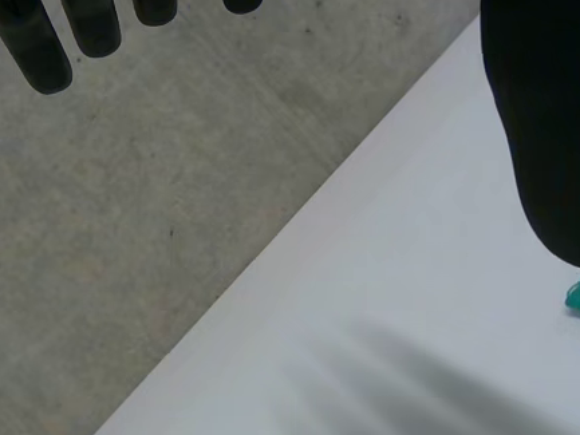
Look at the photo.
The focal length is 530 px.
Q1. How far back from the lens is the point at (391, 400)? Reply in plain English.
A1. The estimated depth of the point at (391, 400) from the camera is 294 mm.

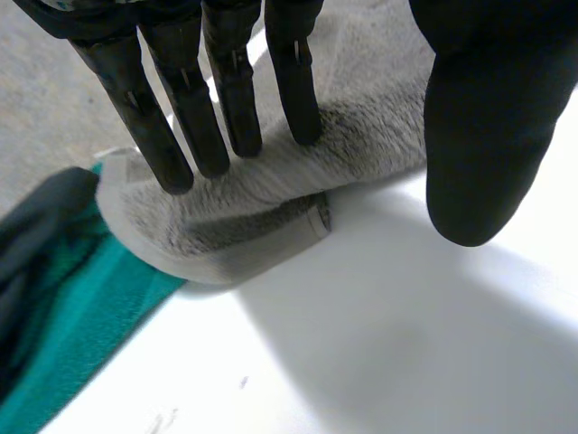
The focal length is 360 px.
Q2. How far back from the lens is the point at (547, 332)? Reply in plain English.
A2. The estimated depth of the point at (547, 332) from the camera is 133 mm.

